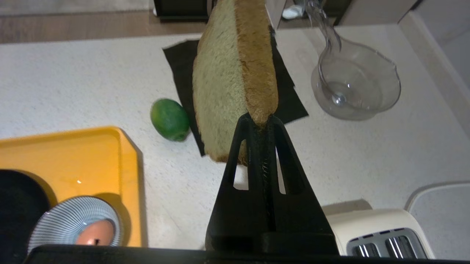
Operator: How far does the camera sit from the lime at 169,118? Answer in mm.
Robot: Close to 426 mm.
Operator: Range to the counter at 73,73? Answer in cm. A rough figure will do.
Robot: Close to 51 cm.
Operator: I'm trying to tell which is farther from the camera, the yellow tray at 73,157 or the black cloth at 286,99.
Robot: I'd go with the black cloth.
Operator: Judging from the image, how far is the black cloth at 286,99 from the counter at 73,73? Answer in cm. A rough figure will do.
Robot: approx 48 cm
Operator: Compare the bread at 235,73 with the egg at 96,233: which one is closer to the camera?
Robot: Should be the bread.
